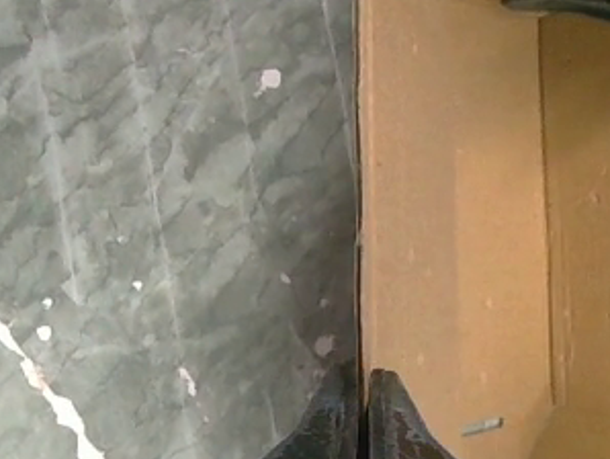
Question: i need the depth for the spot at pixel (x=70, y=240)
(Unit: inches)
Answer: 10

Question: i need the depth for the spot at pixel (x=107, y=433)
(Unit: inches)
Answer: 10

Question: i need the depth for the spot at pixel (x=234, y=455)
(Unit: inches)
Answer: 11

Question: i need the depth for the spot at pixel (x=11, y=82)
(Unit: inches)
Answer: 9

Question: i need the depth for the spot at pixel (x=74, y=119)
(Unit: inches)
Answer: 10

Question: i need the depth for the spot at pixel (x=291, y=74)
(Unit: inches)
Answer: 11

